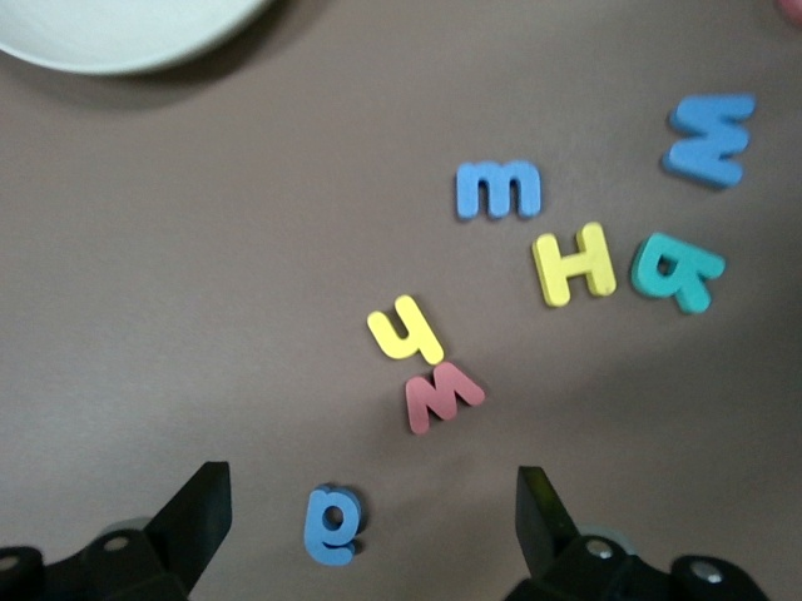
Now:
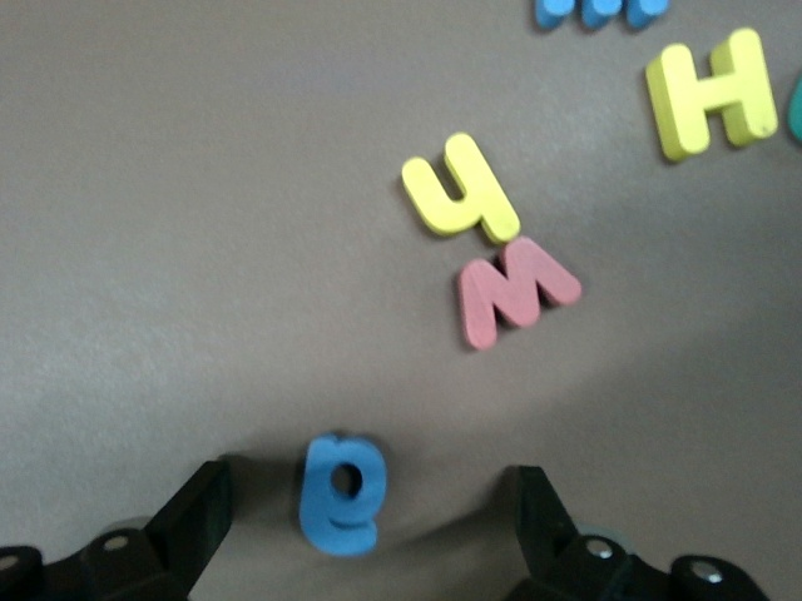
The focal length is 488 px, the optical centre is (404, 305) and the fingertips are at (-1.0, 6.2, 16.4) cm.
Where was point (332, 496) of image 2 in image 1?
[324, 527]
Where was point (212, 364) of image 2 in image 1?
[251, 439]
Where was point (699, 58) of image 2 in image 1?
[568, 239]
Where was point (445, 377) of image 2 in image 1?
[398, 451]
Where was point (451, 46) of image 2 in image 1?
[402, 233]
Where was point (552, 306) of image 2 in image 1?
[465, 406]
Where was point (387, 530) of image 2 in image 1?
[361, 550]
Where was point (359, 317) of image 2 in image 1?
[341, 410]
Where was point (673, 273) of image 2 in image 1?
[549, 382]
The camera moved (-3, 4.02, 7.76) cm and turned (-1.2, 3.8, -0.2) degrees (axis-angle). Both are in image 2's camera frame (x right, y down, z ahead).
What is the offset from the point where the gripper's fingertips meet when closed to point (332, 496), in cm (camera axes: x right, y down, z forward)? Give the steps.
In image 1: (324, 527)
Lens distortion: small
Corrected for the turn = (324, 527) rotated by (1.2, -3.8, 0.2) degrees = (290, 517)
Parallax in x = 290 - 332 = -42 px
Pixels from centre = 290 - 404 = -114 px
Depth = (focal length * move right - pixels from centre * move ahead) / parallax = (488 * (-3) - (-114) * 7.76) / (-42) = (-1464 - (-884.64)) / (-42) = -579.36 / (-42) = 13.8 cm
Right of the camera = (x - centre x) * depth / focal length = (332 - 404) * 13.8 / 488 = -2.0 cm
Down from the camera = (y - centre y) * depth / focal length = (496 - 305) * 13.8 / 488 = 5.4 cm
Offset = (right, down, depth) - fingertips = (-2.0, 5.4, 13.8) - (-1.0, 6.2, 16.4) = (-1.0, -0.8, -2.6) cm
Would the fingertips close on that exact spot? maybe
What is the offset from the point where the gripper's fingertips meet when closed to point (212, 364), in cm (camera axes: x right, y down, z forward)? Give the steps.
In image 1: (251, 439)
Lens distortion: small
Corrected for the turn = (251, 439) rotated by (1.2, -3.8, 0.2) degrees = (215, 430)
Parallax in y = 430 - 364 = 66 px
Pixels from centre = 430 - 305 = 125 px
Depth = (focal length * move down - pixels from centre * move ahead) / parallax = (488 * 4.02 - 125 * 7.76) / 66 = (1961.76 - 970) / 66 = 991.76 / 66 = 15.0 cm
Right of the camera = (x - centre x) * depth / focal length = (212 - 404) * 15.0 / 488 = -5.9 cm
Down from the camera = (y - centre y) * depth / focal length = (364 - 305) * 15.0 / 488 = 1.8 cm
Offset = (right, down, depth) - fingertips = (-5.9, 1.8, 15.0) - (-1.0, 6.2, 16.4) = (-4.9, -4.4, -1.4) cm
Would the fingertips close on that exact spot? no
